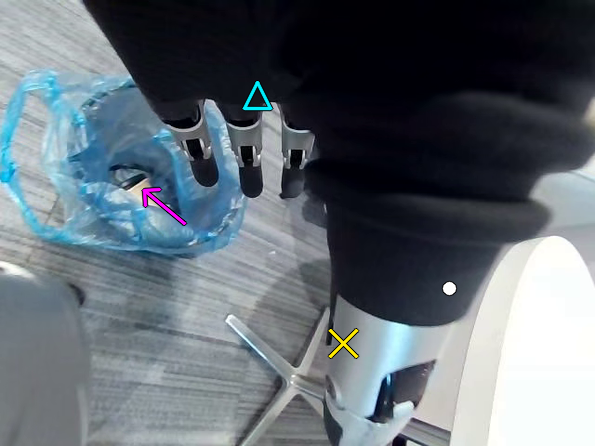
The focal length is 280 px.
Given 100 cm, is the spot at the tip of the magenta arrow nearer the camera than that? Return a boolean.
True

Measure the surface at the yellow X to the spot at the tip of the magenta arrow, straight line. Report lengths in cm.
60.2

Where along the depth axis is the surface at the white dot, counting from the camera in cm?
5.2

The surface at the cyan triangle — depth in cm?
8.1

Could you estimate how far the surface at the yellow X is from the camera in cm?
6.5

